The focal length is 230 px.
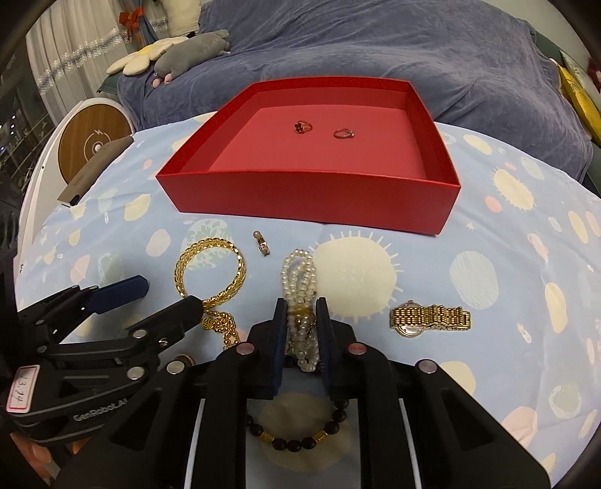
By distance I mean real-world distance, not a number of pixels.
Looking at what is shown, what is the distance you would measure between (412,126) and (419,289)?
0.214 metres

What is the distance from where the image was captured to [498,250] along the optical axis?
0.458ft

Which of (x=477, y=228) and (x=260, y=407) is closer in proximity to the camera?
(x=260, y=407)

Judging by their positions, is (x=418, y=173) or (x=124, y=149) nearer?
(x=418, y=173)

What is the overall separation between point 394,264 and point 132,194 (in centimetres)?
31.8

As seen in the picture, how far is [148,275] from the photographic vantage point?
16.9 centimetres

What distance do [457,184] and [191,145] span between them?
0.240 metres

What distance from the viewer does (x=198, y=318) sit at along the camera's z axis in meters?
0.122

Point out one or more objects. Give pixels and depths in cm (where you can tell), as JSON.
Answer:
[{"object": "black bead bracelet", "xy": [296, 444]}, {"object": "plain ring", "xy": [344, 132]}, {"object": "pearl bracelet", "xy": [299, 271]}, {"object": "clover ring", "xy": [302, 127]}, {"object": "blue-covered sofa", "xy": [376, 45]}, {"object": "gold watch", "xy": [430, 318], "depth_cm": 12.0}]

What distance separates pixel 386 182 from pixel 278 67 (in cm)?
74.8

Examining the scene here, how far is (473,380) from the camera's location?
94 mm

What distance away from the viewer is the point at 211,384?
5.8 centimetres

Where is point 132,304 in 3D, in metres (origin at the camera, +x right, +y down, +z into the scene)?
(-0.144, 0.051, 0.154)

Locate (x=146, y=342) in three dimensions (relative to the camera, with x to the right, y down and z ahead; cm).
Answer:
(-6.8, 4.3, 7.9)

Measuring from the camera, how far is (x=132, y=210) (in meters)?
0.227

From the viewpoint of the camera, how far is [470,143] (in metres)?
0.228

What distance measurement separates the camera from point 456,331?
4.53 inches

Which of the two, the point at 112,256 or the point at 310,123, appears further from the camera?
the point at 310,123
